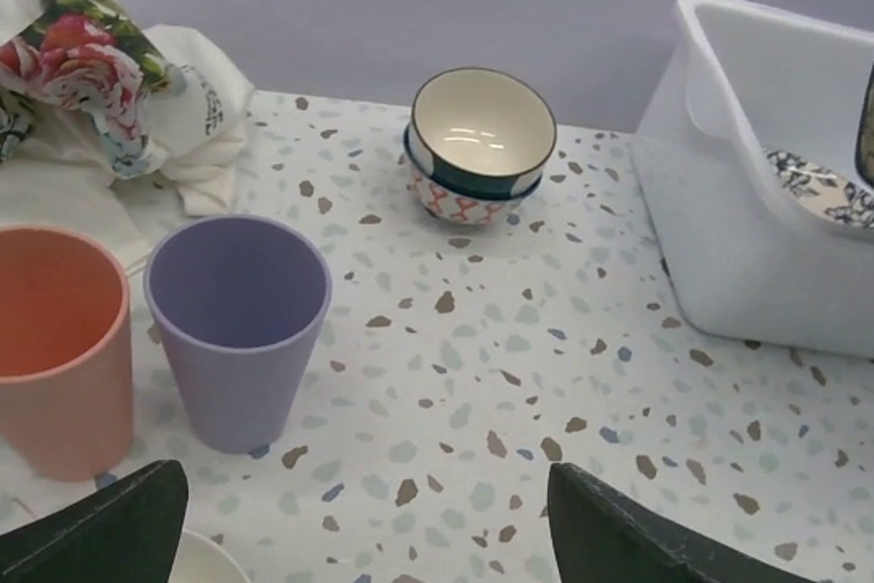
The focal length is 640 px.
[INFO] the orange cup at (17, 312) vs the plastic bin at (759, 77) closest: the orange cup
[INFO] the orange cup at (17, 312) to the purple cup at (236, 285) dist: 109 millimeters
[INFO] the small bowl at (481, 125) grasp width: 111 millimeters
